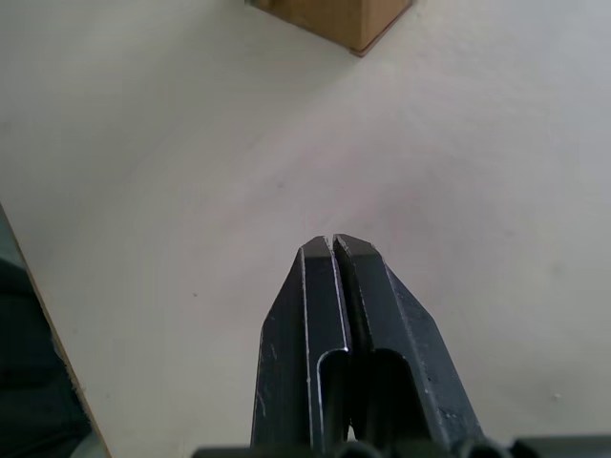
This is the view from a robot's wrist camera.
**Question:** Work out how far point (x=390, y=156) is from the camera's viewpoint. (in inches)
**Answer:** 6.2 in

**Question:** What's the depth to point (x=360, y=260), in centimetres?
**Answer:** 7.7 cm

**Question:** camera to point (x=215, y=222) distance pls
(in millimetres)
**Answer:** 161 mm

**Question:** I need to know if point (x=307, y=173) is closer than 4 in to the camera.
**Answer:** nope

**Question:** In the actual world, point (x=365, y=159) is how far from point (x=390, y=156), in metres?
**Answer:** 0.011 m

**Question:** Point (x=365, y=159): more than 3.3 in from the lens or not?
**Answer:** yep

